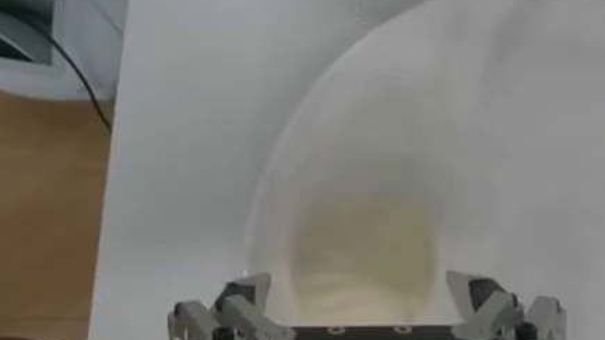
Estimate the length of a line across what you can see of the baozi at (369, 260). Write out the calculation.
True size ≈ 8.3 cm
Endpoints: (291, 260), (436, 260)
Size in the image = 436 - 291 = 145 px
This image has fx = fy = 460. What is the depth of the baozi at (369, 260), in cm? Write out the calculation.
Distance from the camera = focal length · true size / size in the image = 460 · 8.3 / 145 = 26.3 cm
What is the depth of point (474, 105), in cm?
26.0
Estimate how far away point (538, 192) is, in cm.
27.1
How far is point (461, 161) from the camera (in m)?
0.26
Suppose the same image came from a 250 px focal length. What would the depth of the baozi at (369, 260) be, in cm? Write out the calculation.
Distance from the camera = focal length · true size / size in the image = 250 · 8.3 / 145 = 14.3 cm
